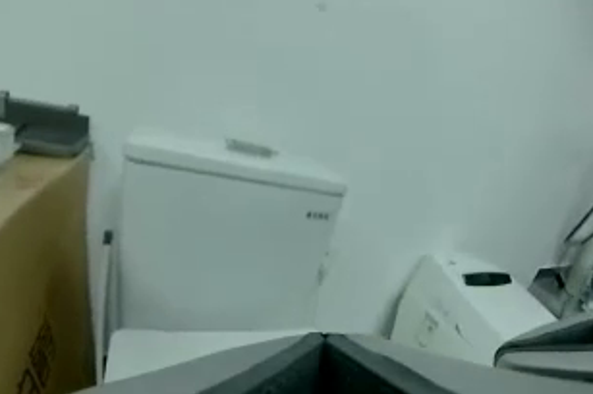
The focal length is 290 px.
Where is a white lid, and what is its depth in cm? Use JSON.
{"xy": [209, 157], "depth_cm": 39.4}
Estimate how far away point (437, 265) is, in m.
0.871
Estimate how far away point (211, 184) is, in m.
0.403
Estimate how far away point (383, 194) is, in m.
0.804
